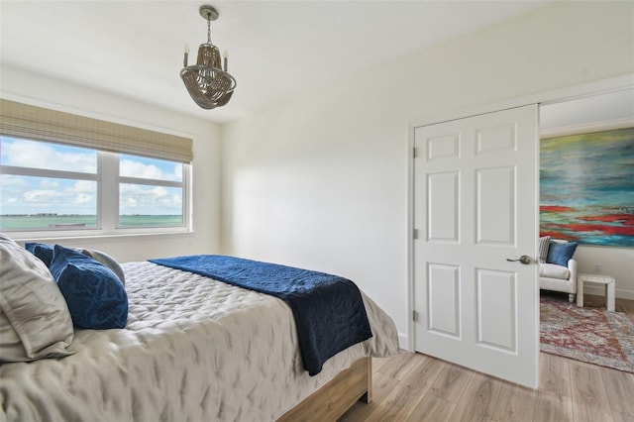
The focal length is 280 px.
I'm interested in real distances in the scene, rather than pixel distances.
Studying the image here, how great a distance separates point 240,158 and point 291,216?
4.49ft

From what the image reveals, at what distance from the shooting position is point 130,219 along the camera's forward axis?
3.60m

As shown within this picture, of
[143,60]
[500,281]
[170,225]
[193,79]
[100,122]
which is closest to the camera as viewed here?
[193,79]

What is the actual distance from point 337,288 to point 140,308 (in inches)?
40.1

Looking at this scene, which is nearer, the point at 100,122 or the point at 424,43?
the point at 424,43

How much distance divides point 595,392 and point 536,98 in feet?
6.81

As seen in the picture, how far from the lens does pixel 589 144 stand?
13.4 feet

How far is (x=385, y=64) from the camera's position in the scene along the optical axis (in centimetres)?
271

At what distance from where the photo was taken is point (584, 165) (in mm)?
4098

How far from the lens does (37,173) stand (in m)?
2.98

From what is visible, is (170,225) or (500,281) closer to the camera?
(500,281)

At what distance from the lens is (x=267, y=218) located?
3785 millimetres

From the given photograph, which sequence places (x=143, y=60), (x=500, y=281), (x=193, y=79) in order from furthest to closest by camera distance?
(x=143, y=60), (x=500, y=281), (x=193, y=79)

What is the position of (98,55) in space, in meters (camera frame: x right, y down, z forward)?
(-2.01, -1.43, 2.56)

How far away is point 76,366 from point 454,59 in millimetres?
2963

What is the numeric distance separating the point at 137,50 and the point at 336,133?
78.4 inches

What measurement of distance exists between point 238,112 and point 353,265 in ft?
8.78

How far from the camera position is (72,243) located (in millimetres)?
3049

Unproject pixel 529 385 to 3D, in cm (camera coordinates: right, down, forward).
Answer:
(151, 124, 198)

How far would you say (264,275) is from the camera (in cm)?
190

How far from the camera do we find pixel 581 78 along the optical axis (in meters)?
1.84

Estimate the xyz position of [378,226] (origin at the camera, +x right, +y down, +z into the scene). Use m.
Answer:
(0.61, 0.15, 2.74)

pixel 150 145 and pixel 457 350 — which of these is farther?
pixel 150 145
